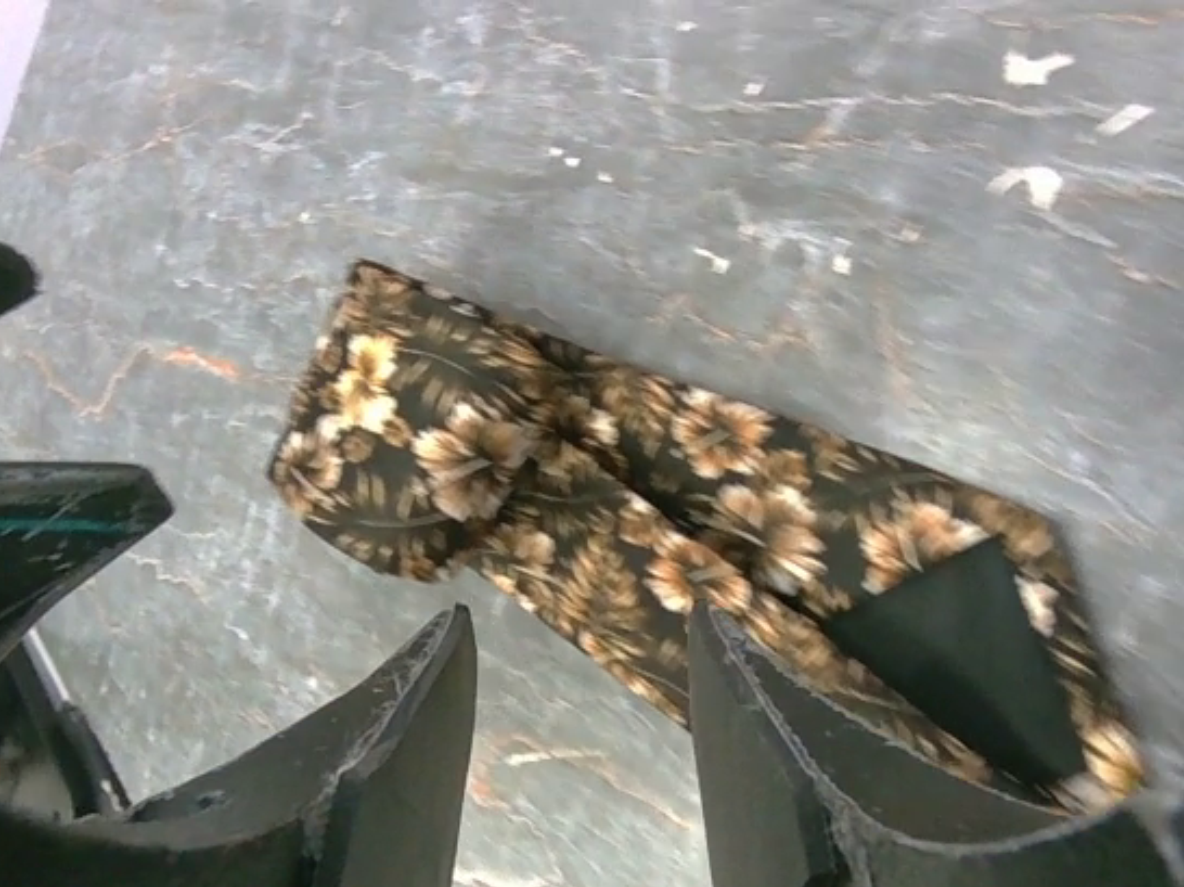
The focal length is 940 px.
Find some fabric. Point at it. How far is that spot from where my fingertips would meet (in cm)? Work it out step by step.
Where the fingertips would meet: pixel (579, 629), depth: about 15.0 cm
Fabric: pixel (495, 454), depth: about 21.1 cm
Forward = object depth - fingertip depth = 21.1 - 15.0 = 6.1 cm
Right of the fingertips: about -1.9 cm
Down from the fingertips: about -3.2 cm
Distance = sqrt(forward^2 + right^2 + down^2) = sqrt(6.1^2 + (-1.9)^2 + (-3.2)^2) = 7.1 cm
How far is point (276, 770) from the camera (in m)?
0.084
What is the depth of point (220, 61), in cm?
37.8
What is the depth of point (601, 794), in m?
0.235
